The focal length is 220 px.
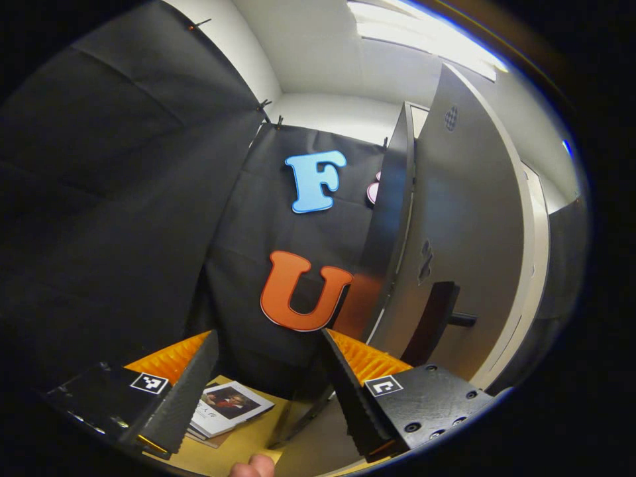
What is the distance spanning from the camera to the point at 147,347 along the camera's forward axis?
0.458 meters

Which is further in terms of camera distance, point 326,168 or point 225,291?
point 326,168

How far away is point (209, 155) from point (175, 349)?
71.7 cm

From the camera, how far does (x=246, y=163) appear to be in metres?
0.820

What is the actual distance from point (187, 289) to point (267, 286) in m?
0.292

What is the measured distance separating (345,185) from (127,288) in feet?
2.967

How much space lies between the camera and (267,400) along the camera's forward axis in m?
0.424

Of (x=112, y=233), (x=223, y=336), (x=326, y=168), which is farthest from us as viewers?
(x=326, y=168)

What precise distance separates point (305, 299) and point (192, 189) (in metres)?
0.586

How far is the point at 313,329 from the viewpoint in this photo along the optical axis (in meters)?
0.712

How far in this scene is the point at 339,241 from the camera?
820 millimetres

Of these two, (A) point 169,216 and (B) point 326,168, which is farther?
(B) point 326,168

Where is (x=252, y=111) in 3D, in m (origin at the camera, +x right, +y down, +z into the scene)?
(-0.260, -0.653, 0.760)

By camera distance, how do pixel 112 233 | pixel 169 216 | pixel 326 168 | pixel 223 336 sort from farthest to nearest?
pixel 326 168, pixel 223 336, pixel 169 216, pixel 112 233

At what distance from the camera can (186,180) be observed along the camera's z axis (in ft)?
1.783

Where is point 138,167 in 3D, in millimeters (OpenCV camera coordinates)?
(-444, -214, 367)

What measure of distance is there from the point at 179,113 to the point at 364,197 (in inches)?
30.18

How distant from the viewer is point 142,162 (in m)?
0.373

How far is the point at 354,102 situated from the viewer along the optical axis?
4.959ft

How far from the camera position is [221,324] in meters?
0.681

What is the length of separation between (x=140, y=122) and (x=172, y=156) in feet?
0.559

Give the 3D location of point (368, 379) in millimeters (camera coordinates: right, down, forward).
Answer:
(29, 78, 82)
